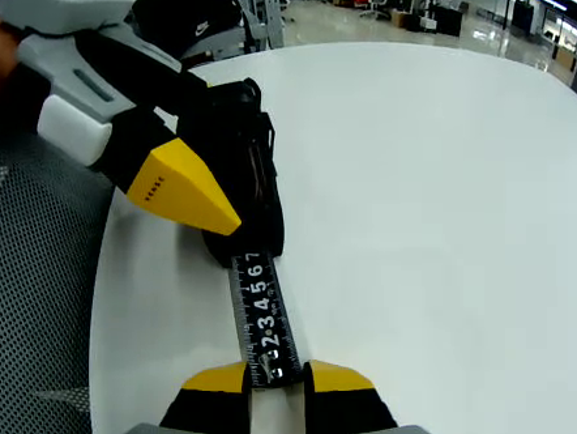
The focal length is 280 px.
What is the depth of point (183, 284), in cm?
15.9
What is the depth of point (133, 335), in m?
0.141
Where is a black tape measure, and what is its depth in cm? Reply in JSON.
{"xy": [265, 333], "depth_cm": 11.9}
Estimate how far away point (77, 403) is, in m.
0.125
